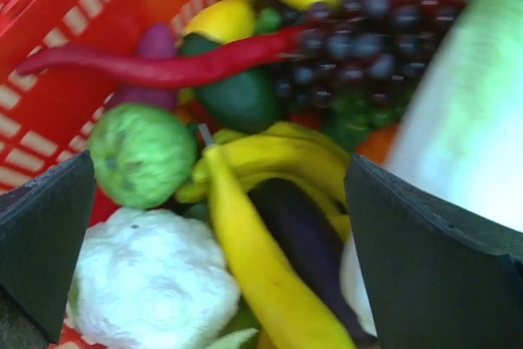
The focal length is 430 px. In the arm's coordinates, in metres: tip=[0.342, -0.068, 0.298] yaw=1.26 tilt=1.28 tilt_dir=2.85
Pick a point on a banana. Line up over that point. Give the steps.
Banana: at (308, 328)
Spot straight below the gripper: (231, 225)
Gap right in the picture ≈ 0.042 m
Gap up in the picture ≈ -0.059 m
Picture right, in the arm's axes = (cos(yaw), sin(yaw)) = (cos(1.26), sin(1.26)) = (0.306, 0.952)
Picture up, in the arm's axes = (-sin(yaw), cos(yaw)) = (-0.952, 0.306)
Move = gap right × picture right + gap up × picture up = 0.042 × (0.306, 0.952) + (-0.059) × (-0.952, 0.306) = (0.069, 0.022) m
Goal = tip + move = (0.342, -0.068) + (0.069, 0.022) = (0.411, -0.046) m
Distance to move = √(0.069² + 0.022²) = 0.072 m
Lined up before moving (within 0.02 m)? 0.072 ≥ 0.02, so no
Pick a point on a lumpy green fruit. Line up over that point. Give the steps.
Lumpy green fruit: at (140, 144)
Spot straight below the gripper: (231, 225)
Gap right in the picture ≈ -0.055 m
Gap up in the picture ≈ 0.044 m
Picture right, in the arm's axes = (cos(yaw), sin(yaw)) = (cos(1.26), sin(1.26)) = (0.306, 0.952)
Picture up, in the arm's axes = (-sin(yaw), cos(yaw)) = (-0.952, 0.306)
Move = gap right × picture right + gap up × picture up = -0.055 × (0.306, 0.952) + 0.044 × (-0.952, 0.306) = (-0.059, -0.039) m
Goal = tip + move = (0.342, -0.068) + (-0.059, -0.039) = (0.283, -0.107) m
Distance to move = √((-0.059)² + (-0.039)²) = 0.071 m
Lined up before moving (within 0.02 m)? 0.071 ≥ 0.02, so no
